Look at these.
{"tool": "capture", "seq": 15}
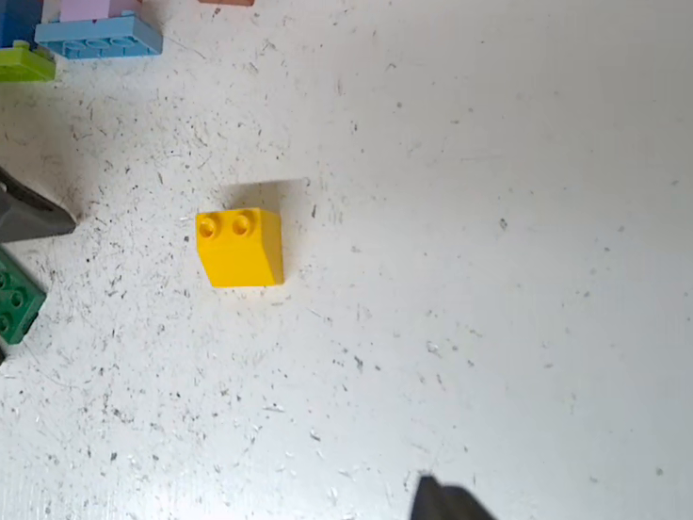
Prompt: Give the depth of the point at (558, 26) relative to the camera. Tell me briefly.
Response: About 29.0 cm from the camera.

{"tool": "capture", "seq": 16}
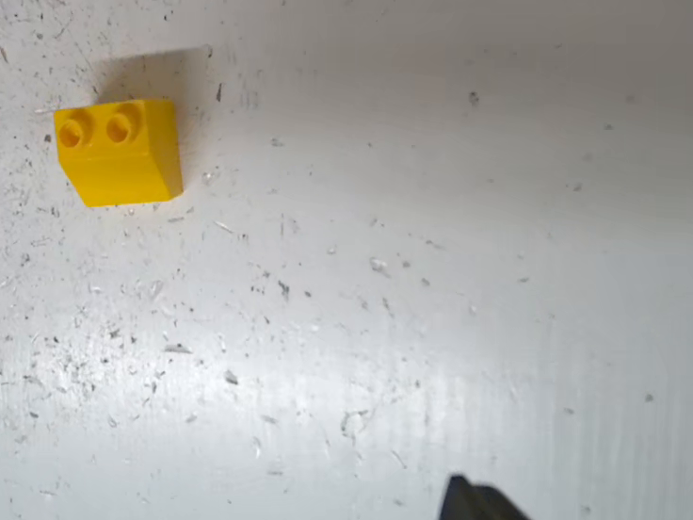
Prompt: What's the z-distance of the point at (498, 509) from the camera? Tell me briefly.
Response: Roughly 9.7 cm.

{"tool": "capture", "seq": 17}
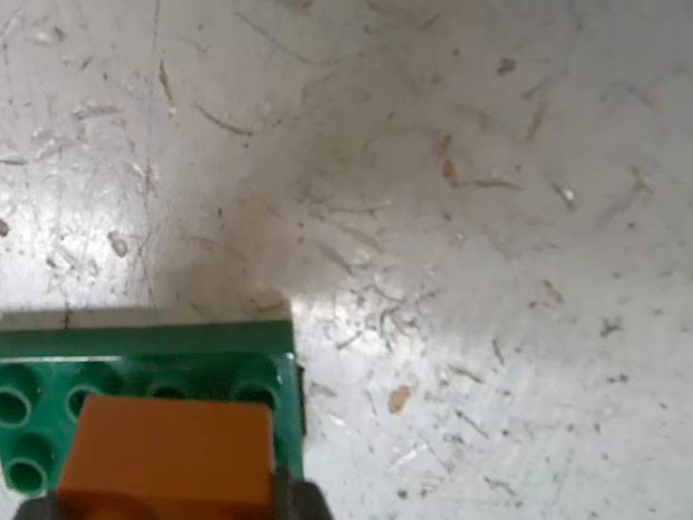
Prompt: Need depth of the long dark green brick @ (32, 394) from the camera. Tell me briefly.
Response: It's 11.7 cm away.

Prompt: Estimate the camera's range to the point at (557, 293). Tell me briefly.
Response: Looks like 13.7 cm.

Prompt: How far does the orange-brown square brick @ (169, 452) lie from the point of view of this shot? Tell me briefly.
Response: The orange-brown square brick @ (169, 452) sits about 8.6 cm away.

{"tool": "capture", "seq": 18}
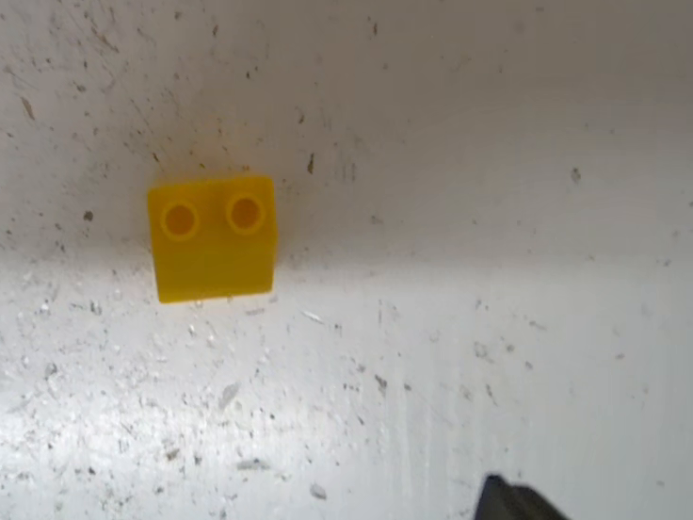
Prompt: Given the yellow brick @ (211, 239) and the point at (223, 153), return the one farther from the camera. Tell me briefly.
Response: The point at (223, 153), it's more distant.

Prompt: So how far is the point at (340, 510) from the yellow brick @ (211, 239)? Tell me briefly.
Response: 9.7 cm or so.

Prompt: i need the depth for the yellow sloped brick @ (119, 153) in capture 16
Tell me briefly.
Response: 18.2 cm from the camera.

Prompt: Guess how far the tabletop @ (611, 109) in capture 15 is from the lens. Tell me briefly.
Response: Depth: 28.6 cm.

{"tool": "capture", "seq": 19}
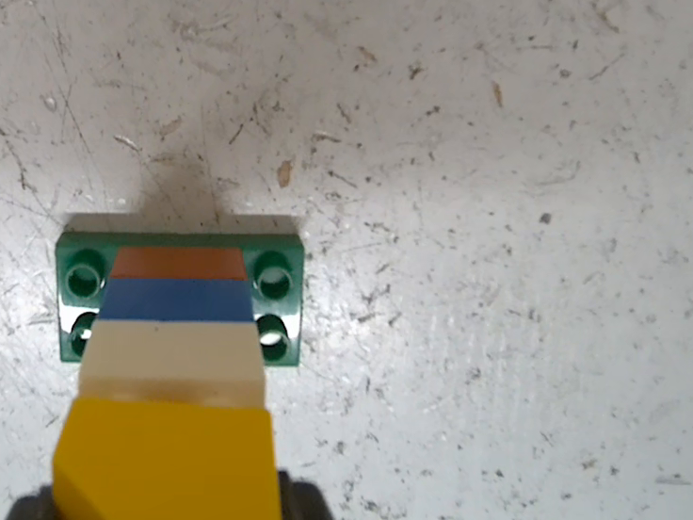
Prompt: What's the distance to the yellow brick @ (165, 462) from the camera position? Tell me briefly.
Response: It's roughly 8.6 cm from the lens.

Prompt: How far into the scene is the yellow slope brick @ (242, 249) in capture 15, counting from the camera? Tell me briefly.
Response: About 28.0 cm.

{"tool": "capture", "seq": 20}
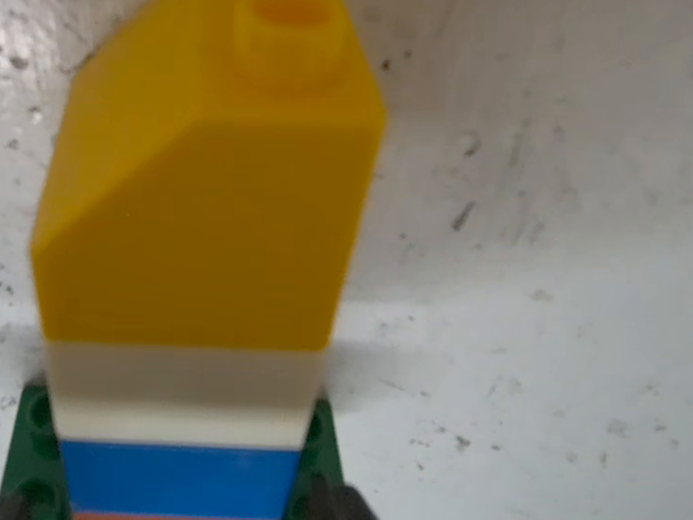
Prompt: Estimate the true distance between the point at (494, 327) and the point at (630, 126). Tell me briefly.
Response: Close to 4.3 cm.

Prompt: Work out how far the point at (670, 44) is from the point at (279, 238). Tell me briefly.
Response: approx 6.3 cm

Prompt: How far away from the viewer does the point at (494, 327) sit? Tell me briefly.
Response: That's 13.5 cm.

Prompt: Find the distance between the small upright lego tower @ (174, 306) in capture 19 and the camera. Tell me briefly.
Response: 12.4 cm.

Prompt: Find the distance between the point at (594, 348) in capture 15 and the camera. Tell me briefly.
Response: Roughly 28.4 cm.

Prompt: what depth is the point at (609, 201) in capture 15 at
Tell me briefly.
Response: Around 28.5 cm.

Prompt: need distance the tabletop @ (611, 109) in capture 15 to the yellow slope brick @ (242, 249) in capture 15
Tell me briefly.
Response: I get 15.4 cm.

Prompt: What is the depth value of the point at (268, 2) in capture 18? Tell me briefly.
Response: That's 18.0 cm.

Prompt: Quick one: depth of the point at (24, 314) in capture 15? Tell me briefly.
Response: Looks like 32.5 cm.

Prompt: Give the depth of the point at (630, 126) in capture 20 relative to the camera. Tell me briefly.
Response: That's 10.7 cm.

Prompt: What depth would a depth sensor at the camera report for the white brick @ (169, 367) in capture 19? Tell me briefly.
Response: The depth is 10.3 cm.

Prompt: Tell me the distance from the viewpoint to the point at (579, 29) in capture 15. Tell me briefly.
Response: Roughly 28.8 cm.

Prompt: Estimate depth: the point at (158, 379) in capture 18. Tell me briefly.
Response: Its depth is about 18.7 cm.

